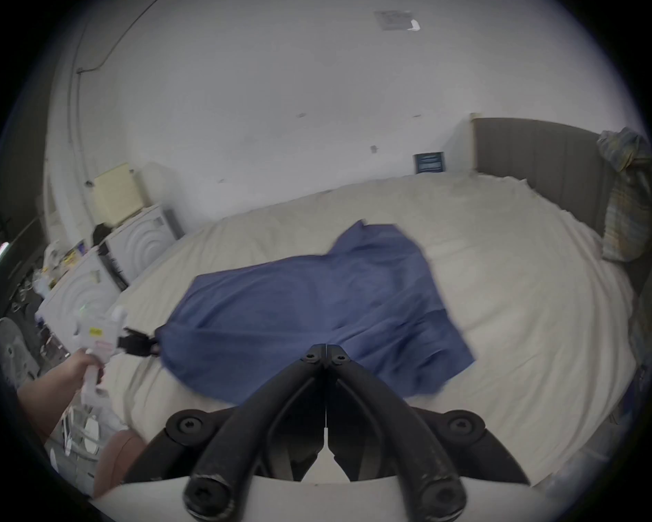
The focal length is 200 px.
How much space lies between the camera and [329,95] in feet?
2.594

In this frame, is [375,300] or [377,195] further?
[377,195]

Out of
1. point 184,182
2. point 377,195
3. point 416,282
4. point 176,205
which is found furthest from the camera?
point 176,205

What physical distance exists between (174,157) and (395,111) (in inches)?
59.52

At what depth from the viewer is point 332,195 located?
2.989 feet

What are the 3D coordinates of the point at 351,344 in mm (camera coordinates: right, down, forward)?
(34, 113, 247)

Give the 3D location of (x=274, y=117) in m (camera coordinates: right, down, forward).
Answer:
(-0.288, -0.799, 0.881)

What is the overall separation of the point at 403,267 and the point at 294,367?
12.02 inches

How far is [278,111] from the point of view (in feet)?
2.816

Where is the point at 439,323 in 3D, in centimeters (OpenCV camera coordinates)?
(15.7, 8.6, 23.3)

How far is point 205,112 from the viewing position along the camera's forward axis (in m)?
0.848

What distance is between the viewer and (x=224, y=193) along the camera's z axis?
1178 millimetres

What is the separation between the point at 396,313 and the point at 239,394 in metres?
0.261

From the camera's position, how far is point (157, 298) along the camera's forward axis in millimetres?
524

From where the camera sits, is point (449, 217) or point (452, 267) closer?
point (452, 267)

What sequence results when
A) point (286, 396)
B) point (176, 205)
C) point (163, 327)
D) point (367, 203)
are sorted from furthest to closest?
1. point (176, 205)
2. point (367, 203)
3. point (163, 327)
4. point (286, 396)

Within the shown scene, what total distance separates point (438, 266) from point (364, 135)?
2.899ft

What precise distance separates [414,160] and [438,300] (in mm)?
957

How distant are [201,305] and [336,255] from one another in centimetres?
35.2

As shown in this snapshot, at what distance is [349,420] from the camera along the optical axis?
6.5 centimetres

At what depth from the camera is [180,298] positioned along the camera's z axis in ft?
1.575

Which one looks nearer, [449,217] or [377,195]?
[449,217]

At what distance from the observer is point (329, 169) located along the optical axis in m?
1.027
